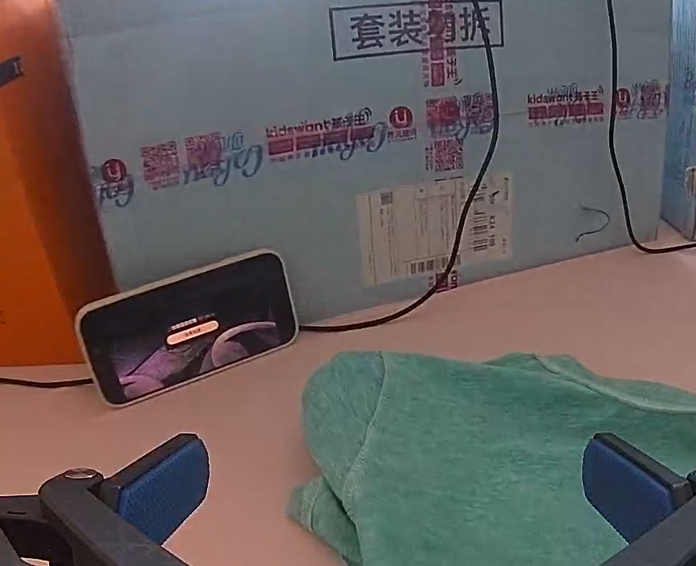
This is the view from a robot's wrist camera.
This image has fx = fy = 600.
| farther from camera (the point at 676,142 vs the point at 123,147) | The point at 676,142 |
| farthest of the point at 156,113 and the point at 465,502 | The point at 156,113 |
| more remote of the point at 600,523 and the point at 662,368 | The point at 662,368 |
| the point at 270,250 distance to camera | 42.2 centimetres |
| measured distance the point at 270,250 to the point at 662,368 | 28.5 centimetres |
